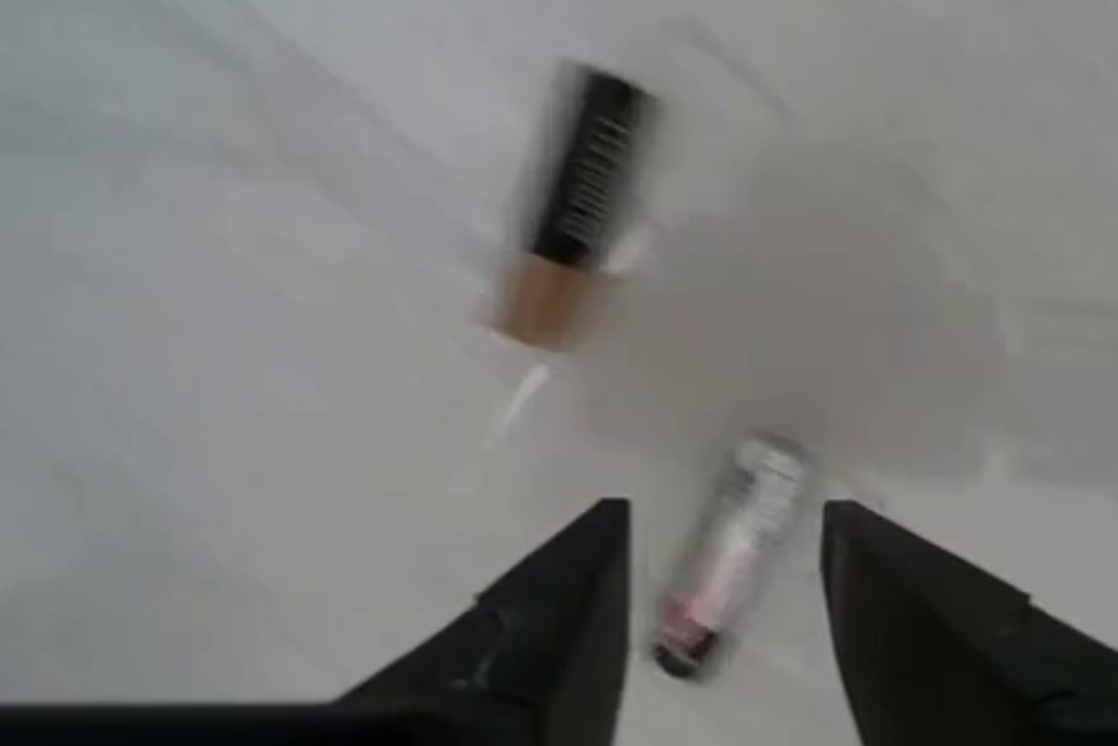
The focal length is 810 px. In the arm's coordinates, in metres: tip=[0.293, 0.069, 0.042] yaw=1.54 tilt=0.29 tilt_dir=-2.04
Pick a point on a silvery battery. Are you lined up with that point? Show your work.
Silvery battery: pixel (751, 518)
Spot straight below the gripper: (774, 432)
Gap right in the image ~ -0.003 m
Gap up in the image ~ -0.017 m
Image right, in the arm's axes = (cos(yaw), sin(yaw)) = (cos(1.54), sin(1.54)) = (0.031, 1.000)
Image up, in the arm's axes = (-sin(yaw), cos(yaw)) = (-1.000, 0.031)
Move = gap right * image right + gap up * image up = -0.003 * (0.031, 1.000) + (-0.017) * (-1.000, 0.031) = (0.017, -0.004) m
Goal = tip + move = (0.293, 0.069) + (0.017, -0.004) = (0.310, 0.065) m
Distance to move = sqrt(0.017**2 + (-0.004)**2) = 0.017 m
Lined up (within 0.02 m)? 0.017 < 0.02, so yes
